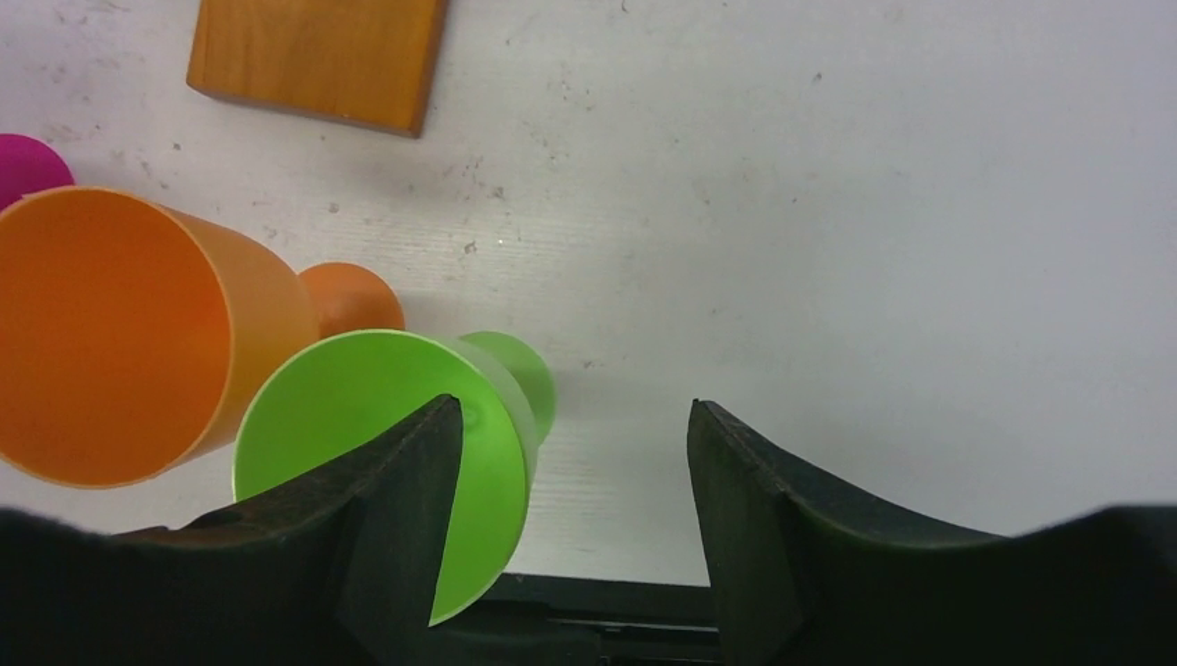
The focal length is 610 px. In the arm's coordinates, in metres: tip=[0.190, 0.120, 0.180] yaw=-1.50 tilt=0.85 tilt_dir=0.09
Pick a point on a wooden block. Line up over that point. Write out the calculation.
Wooden block: pixel (332, 58)
Going straight down, the gripper lands at: (586, 357)
Error right in the picture ~ -0.130 m
Error up in the picture ~ 0.155 m
Picture right, in the arm's axes = (cos(yaw), sin(yaw)) = (cos(-1.50), sin(-1.50)) = (0.071, -0.997)
Picture up, in the arm's axes = (-sin(yaw), cos(yaw)) = (0.997, 0.071)
Move = error right * picture right + error up * picture up = -0.130 * (0.071, -0.997) + 0.155 * (0.997, 0.071) = (0.145, 0.141) m
Target = tip + move = (0.190, 0.120) + (0.145, 0.141) = (0.335, 0.261) m
Distance to move = sqrt(0.145**2 + 0.141**2) = 0.202 m
Already lined up (within 0.02 m)? 0.202 >= 0.02, so no
